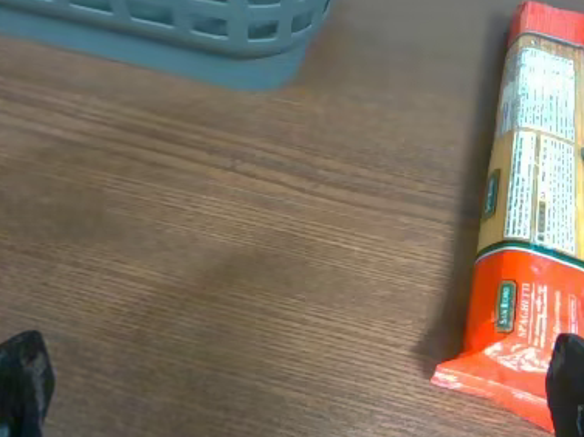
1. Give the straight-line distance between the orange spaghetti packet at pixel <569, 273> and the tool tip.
approx 167 mm
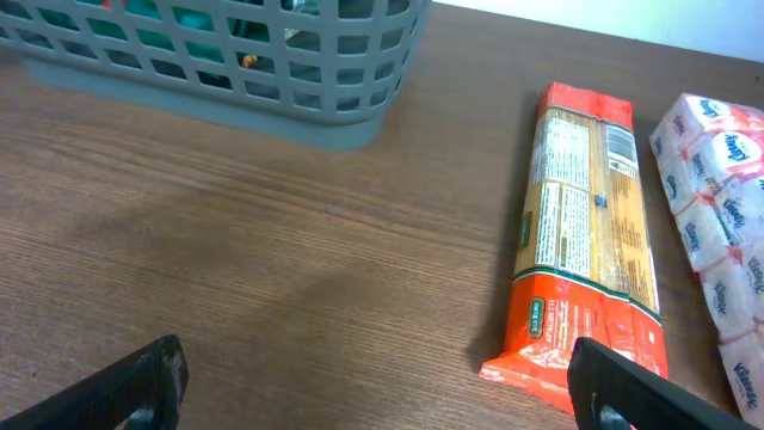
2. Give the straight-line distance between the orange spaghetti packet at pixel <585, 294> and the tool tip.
approx 166 mm
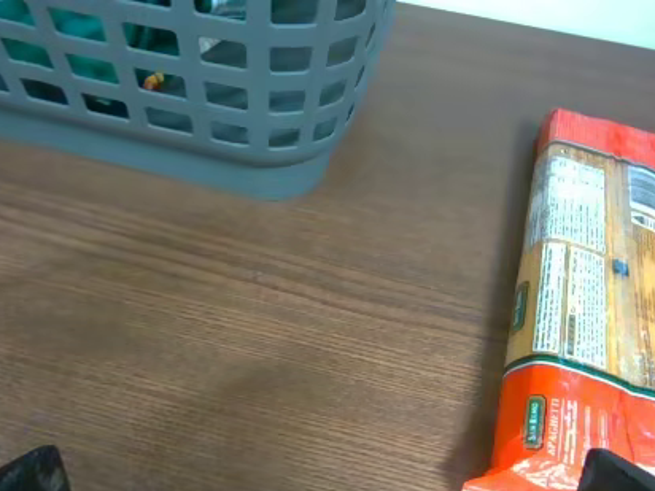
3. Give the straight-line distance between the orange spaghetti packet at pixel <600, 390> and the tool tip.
approx 166 mm
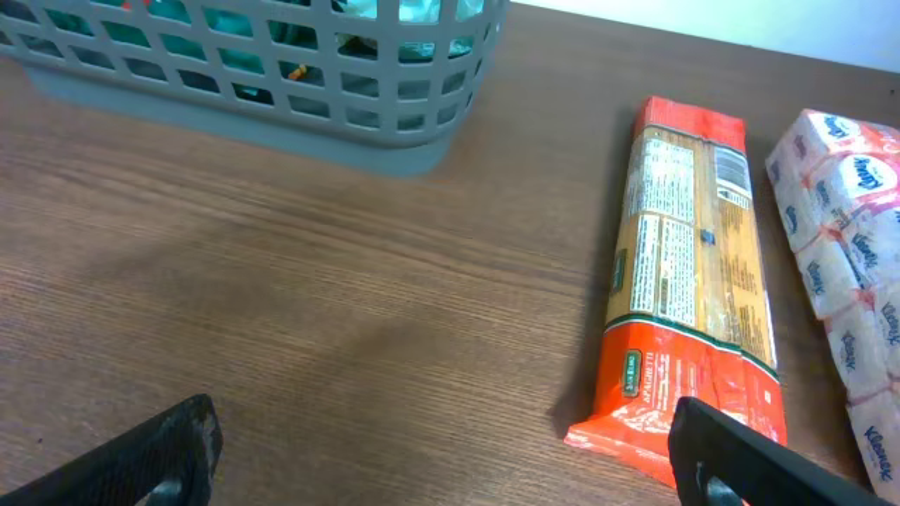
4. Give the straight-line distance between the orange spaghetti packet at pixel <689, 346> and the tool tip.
approx 166 mm
